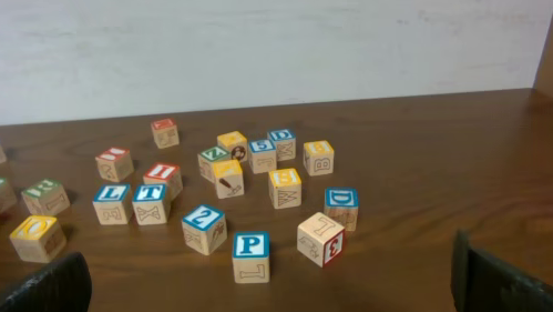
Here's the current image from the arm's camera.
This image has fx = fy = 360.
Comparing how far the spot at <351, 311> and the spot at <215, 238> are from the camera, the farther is the spot at <215, 238>.
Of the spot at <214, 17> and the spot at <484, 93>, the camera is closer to the spot at <214, 17>.
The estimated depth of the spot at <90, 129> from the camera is 56.5 cm.
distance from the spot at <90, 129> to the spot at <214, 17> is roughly 26.4 cm
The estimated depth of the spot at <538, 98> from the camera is 62.6 cm.
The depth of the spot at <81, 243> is 34.5 cm.
